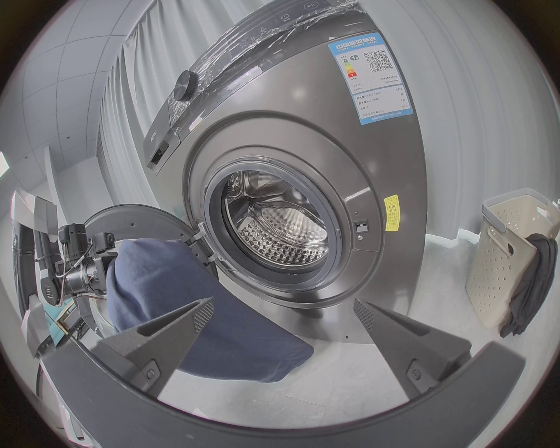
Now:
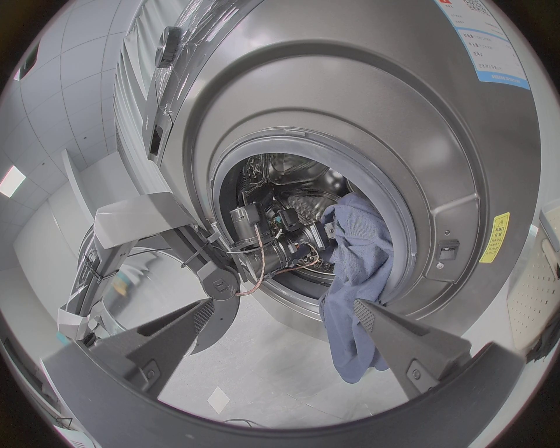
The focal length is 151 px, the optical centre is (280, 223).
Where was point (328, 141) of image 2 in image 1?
[281, 165]
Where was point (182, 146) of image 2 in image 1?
[184, 161]
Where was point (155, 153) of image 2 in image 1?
[155, 162]
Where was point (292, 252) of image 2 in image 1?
moved
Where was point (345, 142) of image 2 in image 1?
[290, 165]
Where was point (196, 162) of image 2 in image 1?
[193, 174]
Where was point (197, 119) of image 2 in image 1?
[200, 143]
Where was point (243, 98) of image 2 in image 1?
[235, 136]
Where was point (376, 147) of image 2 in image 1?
[307, 167]
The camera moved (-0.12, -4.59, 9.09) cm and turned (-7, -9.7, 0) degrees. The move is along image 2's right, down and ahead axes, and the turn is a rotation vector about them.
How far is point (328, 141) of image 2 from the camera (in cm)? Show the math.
In image 1: (281, 165)
Lens distortion: too large to triangulate
Estimated depth: about 10.7 cm
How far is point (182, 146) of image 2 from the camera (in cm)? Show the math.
In image 1: (184, 161)
Lens distortion: too large to triangulate
Estimated depth: about 19.8 cm
